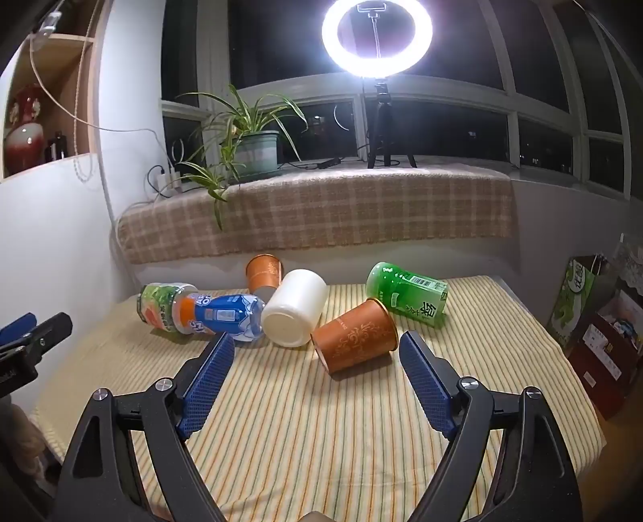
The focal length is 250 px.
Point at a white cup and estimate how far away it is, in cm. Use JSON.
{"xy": [291, 314], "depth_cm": 29.4}
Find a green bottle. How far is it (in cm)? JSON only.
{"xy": [418, 298], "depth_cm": 31.9}
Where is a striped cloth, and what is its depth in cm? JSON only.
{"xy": [353, 203], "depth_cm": 43.5}
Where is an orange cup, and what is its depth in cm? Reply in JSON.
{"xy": [362, 334], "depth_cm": 25.8}
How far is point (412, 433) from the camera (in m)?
0.187
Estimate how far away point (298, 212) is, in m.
0.451
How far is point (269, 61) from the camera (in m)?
0.916
